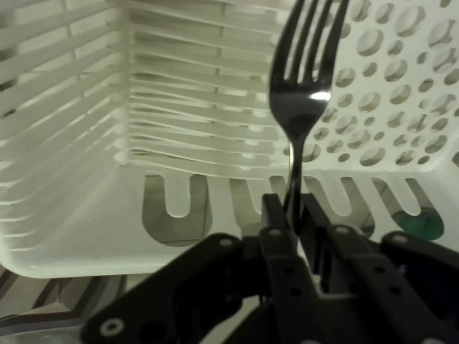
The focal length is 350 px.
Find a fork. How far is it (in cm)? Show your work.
Location: (299, 98)
Edge pixels: (269, 106), (321, 116)
Span in the image = √((321 - 269)² + (116 - 106)²) = 53 px
Real span ≈ 2.2 cm
Depth = focal length · real span / span in the image = 350 · 2.2 / 53 = 14.5 cm
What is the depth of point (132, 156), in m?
0.32
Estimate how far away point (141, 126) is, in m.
0.31
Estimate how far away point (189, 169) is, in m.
0.33
